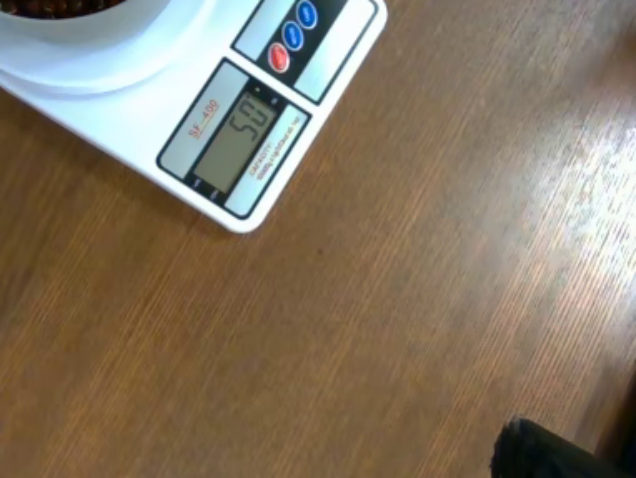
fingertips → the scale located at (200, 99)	21.6 centimeters.
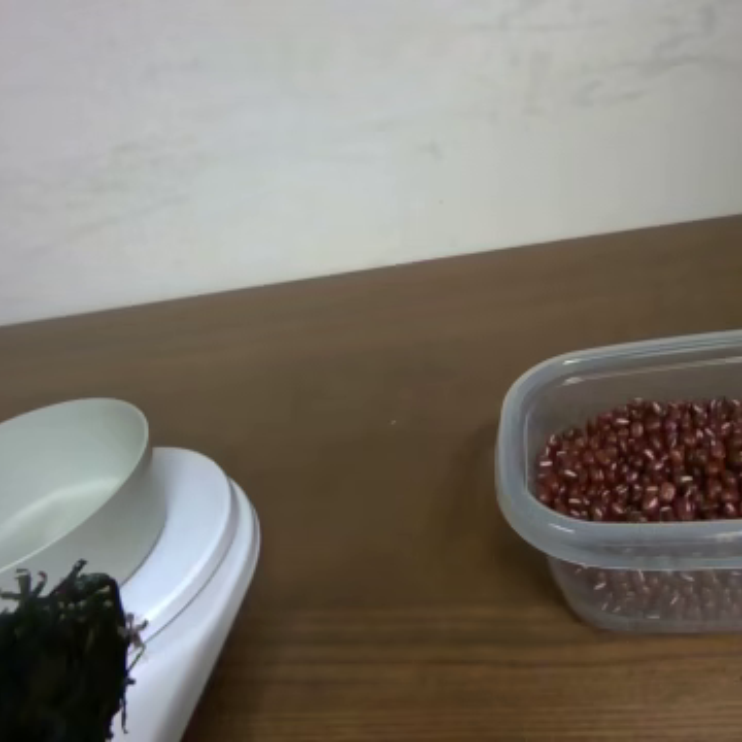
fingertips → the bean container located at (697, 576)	15.3 centimeters.
